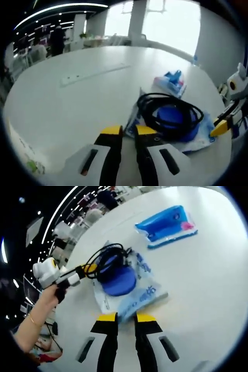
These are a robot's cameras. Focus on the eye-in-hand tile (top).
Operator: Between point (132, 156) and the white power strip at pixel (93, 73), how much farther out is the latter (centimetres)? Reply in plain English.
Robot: Relative to the camera, the white power strip at pixel (93, 73) is deeper than point (132, 156) by 17.0 centimetres.
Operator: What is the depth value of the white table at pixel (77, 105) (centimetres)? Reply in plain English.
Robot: The white table at pixel (77, 105) sits 14.2 centimetres from the camera.
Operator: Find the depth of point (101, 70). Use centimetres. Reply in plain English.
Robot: The range from the camera to point (101, 70) is 28.0 centimetres.
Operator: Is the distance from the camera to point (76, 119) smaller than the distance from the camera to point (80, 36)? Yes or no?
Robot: Yes.
